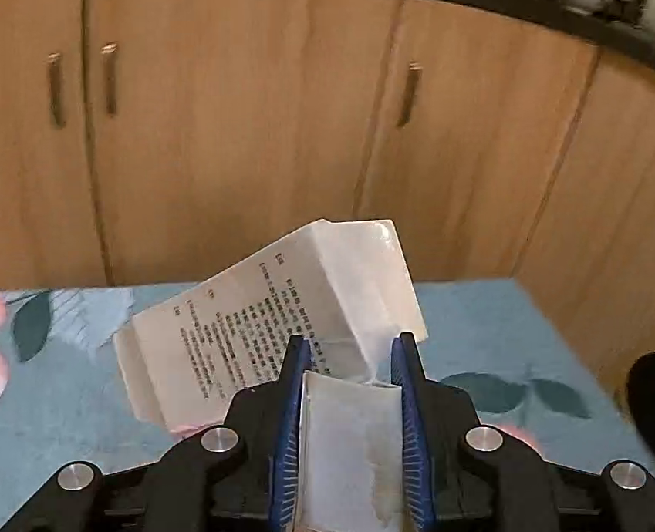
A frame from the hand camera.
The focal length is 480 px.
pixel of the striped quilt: not in view
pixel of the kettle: can't see any kettle
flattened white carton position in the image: (280, 314)
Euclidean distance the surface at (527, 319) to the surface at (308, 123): 0.408 meters
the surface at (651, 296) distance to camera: 0.647 meters
